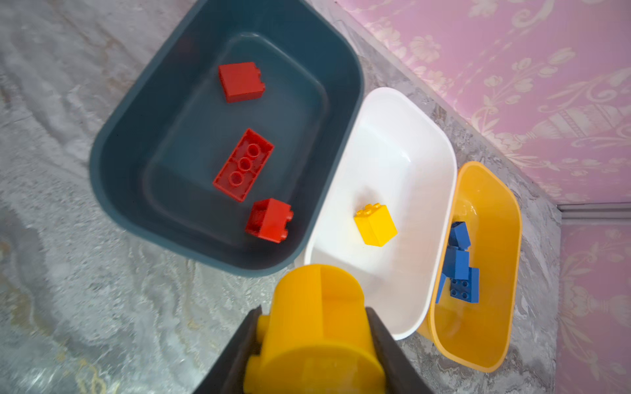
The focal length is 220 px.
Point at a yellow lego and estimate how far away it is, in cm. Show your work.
Pixel: (373, 219)
Opposite edges: (360, 232), (391, 218)
Size in the image = sqrt((391 - 360)**2 + (232 - 218)**2) = 34 px
Physical size ~ 4.2 cm
Distance = focal length * physical size / size in the image = 220 * 4.2 / 34 = 27.2 cm
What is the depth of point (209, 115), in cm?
23.2
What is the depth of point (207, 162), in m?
0.226
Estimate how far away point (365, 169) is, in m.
0.309
